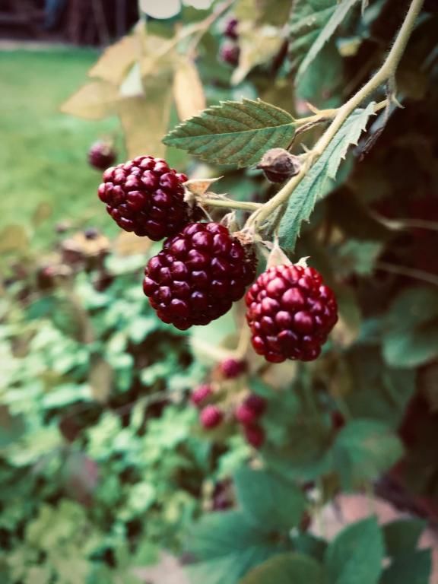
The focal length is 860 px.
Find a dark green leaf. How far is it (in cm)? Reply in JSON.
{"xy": [321, 176], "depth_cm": 17.7}
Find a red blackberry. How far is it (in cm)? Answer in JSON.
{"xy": [198, 275], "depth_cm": 18.2}
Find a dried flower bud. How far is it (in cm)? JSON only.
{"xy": [279, 165], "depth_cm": 17.2}
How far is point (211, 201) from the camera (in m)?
0.18
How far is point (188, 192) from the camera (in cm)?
18.6
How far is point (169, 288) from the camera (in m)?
0.18
